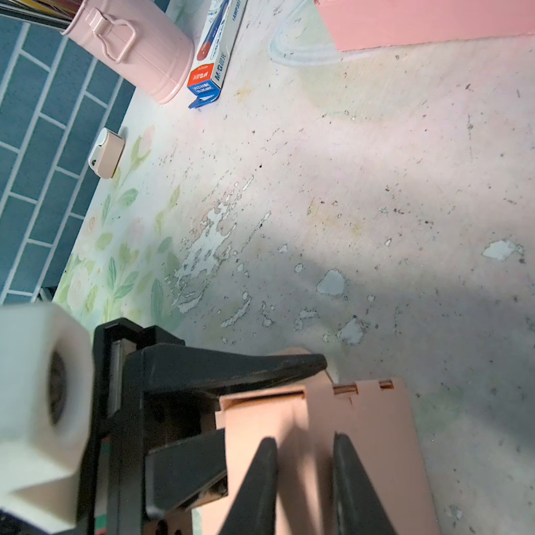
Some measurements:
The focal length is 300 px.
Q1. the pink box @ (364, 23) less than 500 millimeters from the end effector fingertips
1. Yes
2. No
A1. 1.

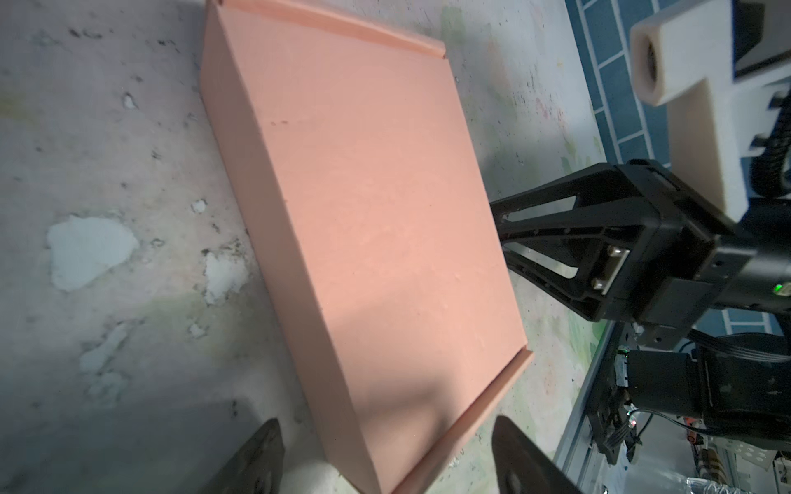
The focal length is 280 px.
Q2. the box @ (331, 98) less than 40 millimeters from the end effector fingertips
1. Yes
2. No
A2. 2.

